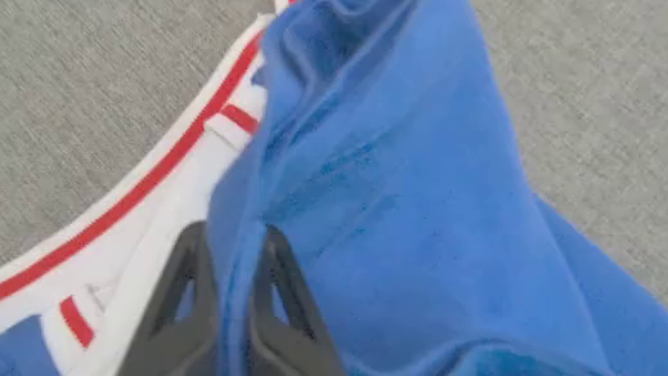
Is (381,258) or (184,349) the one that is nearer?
(184,349)

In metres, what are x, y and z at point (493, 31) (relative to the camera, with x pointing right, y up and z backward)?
(0.049, 0.049, -0.213)

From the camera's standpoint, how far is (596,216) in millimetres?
198

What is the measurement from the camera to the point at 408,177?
0.488ft

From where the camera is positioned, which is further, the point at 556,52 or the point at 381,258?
the point at 556,52

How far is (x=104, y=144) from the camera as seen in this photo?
183 millimetres

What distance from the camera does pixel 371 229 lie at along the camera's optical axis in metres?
0.145

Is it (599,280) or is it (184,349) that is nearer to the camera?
(184,349)

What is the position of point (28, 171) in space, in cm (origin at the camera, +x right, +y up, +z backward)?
(-9.0, 0.5, -17.9)

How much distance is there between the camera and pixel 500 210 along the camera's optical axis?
0.160m

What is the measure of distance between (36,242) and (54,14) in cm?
7.5

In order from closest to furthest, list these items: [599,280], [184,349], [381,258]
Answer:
[184,349] < [381,258] < [599,280]

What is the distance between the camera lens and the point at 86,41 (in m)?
0.192

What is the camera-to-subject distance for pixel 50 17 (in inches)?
7.61

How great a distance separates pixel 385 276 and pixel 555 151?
8.5cm

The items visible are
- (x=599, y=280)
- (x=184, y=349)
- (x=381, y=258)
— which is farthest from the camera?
(x=599, y=280)

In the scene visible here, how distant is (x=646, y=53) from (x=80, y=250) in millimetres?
184

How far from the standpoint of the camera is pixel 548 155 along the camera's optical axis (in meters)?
0.202

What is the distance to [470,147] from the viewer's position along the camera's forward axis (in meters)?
0.157

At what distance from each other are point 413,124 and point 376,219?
0.076 ft

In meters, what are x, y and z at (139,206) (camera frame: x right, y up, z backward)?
(-0.054, -0.005, -0.175)

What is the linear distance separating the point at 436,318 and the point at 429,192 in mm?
28

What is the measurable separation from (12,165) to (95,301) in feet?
0.174
